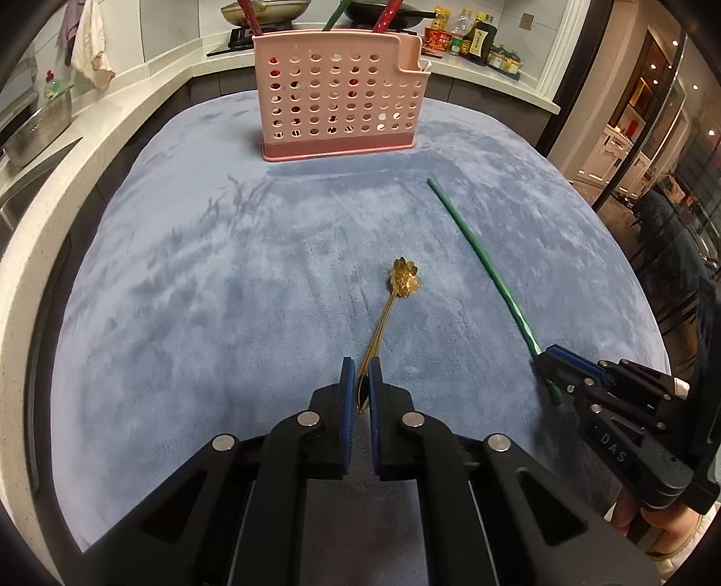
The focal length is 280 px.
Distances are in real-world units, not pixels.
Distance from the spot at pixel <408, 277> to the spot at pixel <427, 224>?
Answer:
70 mm
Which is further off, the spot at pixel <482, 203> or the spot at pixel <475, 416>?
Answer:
The spot at pixel <482, 203>
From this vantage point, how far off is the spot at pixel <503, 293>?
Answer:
204 mm
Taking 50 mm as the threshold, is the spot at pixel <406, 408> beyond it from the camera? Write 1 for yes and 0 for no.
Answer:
1
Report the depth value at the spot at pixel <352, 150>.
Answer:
285 mm
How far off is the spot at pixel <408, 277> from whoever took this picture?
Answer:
191 mm
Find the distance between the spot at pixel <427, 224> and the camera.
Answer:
233 mm
